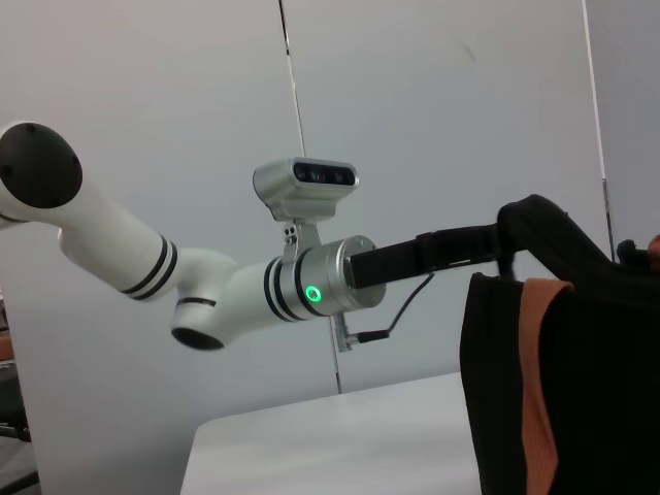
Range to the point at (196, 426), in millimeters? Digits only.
820
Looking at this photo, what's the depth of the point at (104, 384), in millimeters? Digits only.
802
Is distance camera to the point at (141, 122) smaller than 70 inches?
Yes.
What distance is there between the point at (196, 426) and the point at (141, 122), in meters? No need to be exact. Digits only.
0.40
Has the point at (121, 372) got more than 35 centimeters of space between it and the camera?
Yes.
